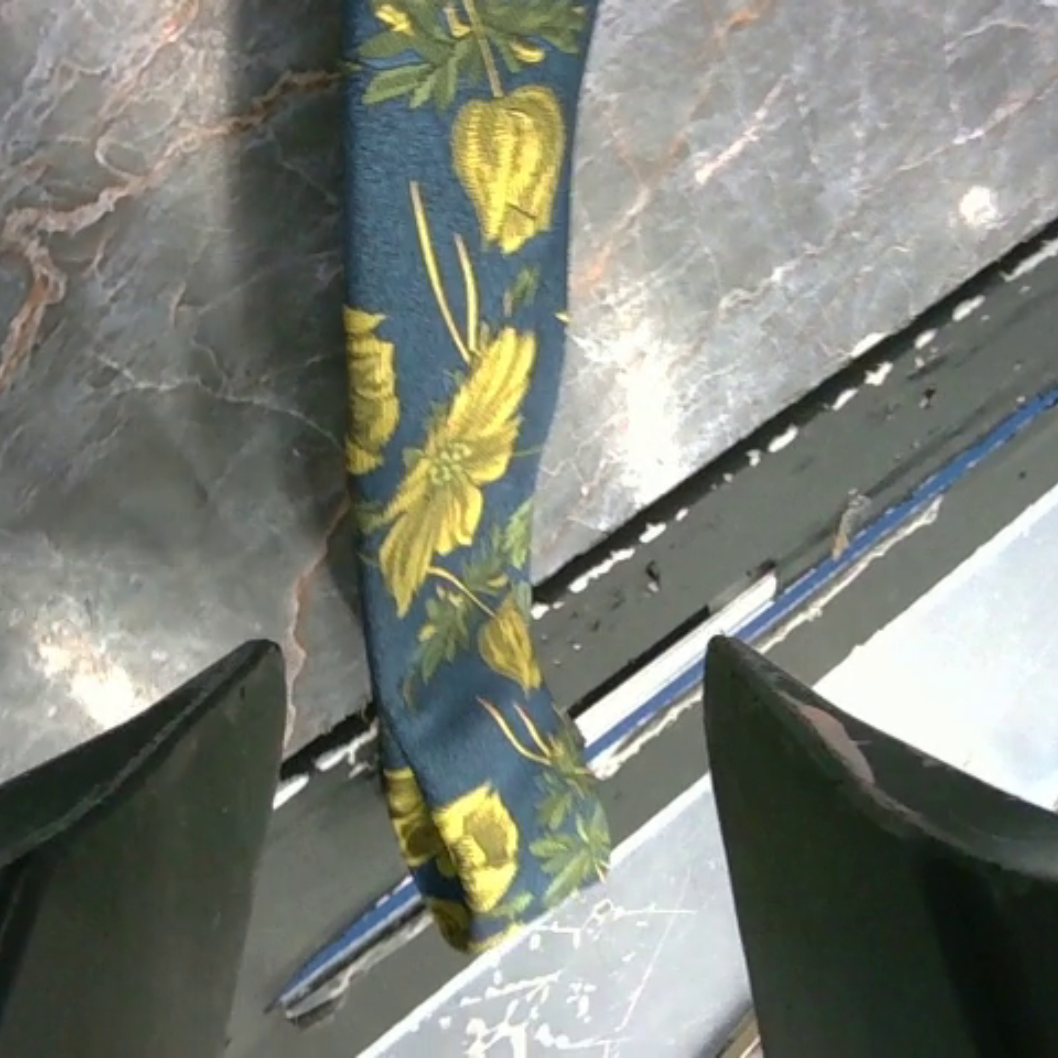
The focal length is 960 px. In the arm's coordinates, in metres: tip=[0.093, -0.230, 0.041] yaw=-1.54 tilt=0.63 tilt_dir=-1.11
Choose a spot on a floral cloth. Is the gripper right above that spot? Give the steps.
Floral cloth: pixel (463, 65)
Spot straight below the gripper: (449, 609)
Error right in the picture ≈ 0.006 m
Error up in the picture ≈ 0.082 m
Picture right, in the arm's axes = (cos(yaw), sin(yaw)) = (cos(-1.54), sin(-1.54)) = (0.031, -1.000)
Picture up, in the arm's axes = (-sin(yaw), cos(yaw)) = (1.000, 0.031)
Move = error right × picture right + error up × picture up = 0.006 × (0.031, -1.000) + 0.082 × (1.000, 0.031) = (0.082, -0.003) m
Target = tip + move = (0.093, -0.230) + (0.082, -0.003) = (0.175, -0.233) m
Distance to move = √(0.082² + (-0.003)²) = 0.082 m
Lined up (within 0.02 m)? 0.082 ≥ 0.02, so no
